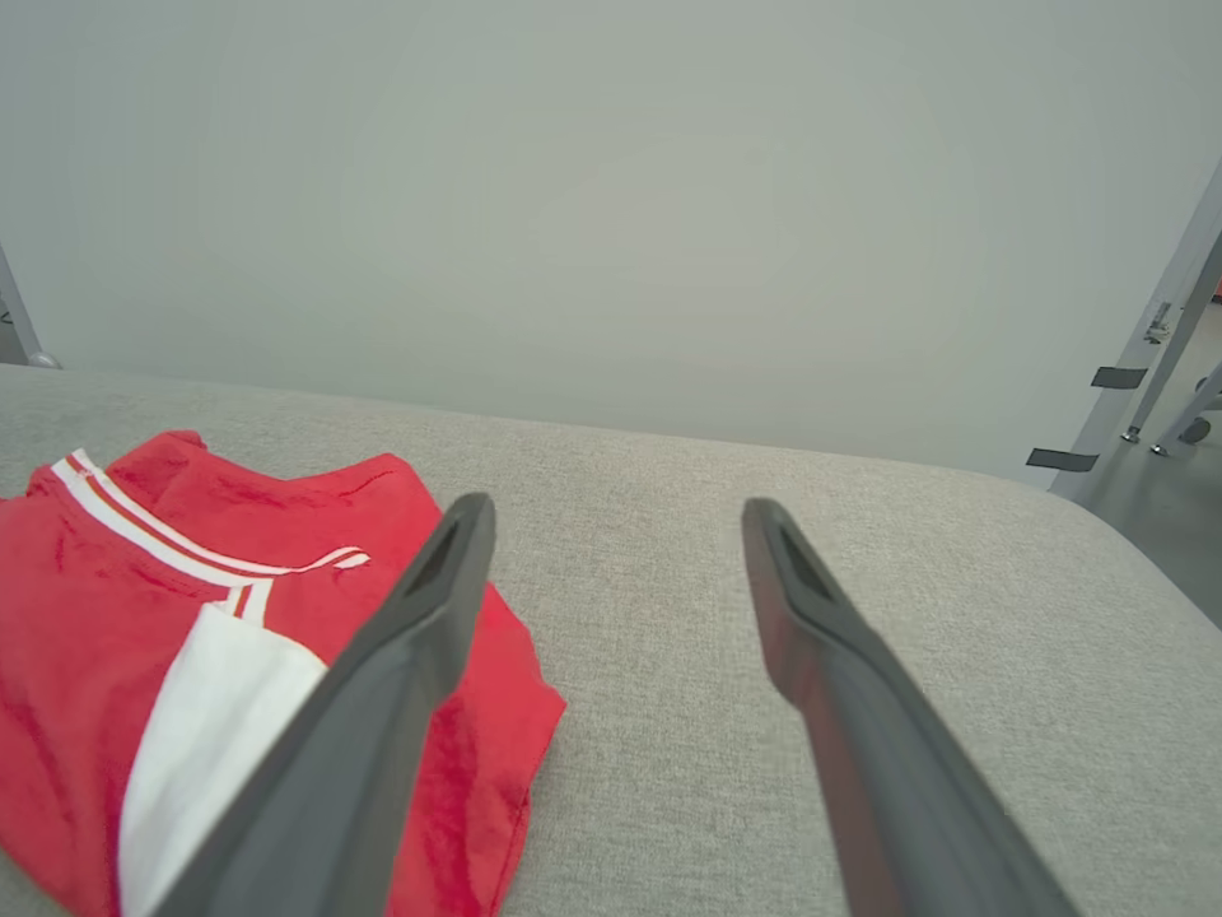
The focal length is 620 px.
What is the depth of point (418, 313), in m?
0.649
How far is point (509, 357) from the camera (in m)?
0.659
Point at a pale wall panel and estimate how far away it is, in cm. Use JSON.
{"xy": [598, 215], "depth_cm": 57.2}
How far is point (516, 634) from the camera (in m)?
0.247
